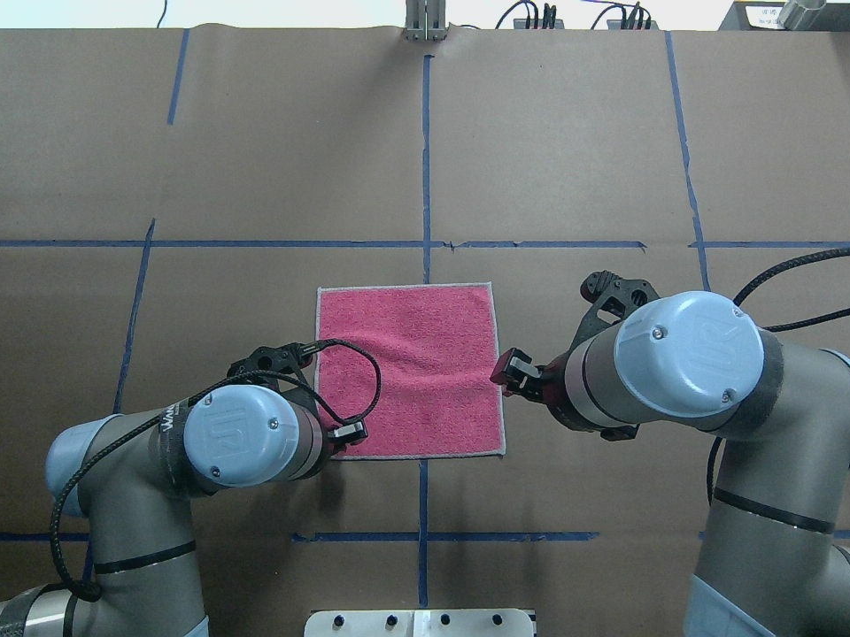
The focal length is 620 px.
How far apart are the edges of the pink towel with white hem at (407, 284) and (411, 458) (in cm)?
24.0
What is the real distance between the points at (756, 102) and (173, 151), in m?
0.918
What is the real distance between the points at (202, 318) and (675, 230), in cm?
68.6
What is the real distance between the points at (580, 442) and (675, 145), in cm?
50.0
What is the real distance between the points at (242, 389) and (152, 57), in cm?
80.3
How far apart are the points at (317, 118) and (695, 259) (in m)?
0.615
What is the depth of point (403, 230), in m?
0.905
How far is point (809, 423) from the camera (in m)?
0.393
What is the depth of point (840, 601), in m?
0.389
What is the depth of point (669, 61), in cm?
102.1
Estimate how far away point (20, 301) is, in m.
0.857
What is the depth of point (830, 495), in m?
0.391
